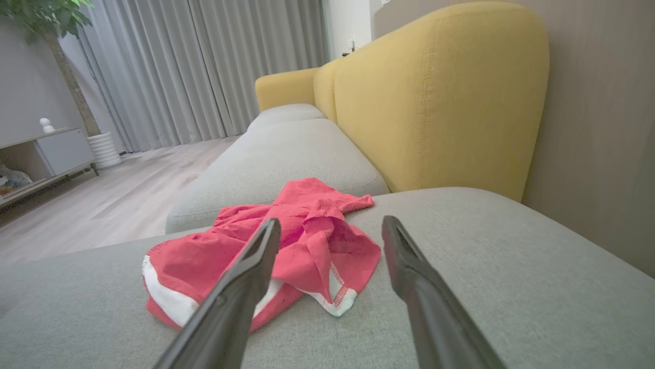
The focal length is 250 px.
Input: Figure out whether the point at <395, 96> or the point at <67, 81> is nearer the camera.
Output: The point at <395, 96>
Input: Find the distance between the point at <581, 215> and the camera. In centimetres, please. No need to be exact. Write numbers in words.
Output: Fifty-two centimetres
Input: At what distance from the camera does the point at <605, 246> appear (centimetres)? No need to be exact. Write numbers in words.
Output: Forty-eight centimetres
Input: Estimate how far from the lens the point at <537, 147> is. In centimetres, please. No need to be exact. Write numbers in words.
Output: Fifty-nine centimetres
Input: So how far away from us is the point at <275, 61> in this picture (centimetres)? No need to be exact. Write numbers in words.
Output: Three hundred twenty centimetres
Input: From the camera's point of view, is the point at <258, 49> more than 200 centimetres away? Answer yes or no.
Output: Yes
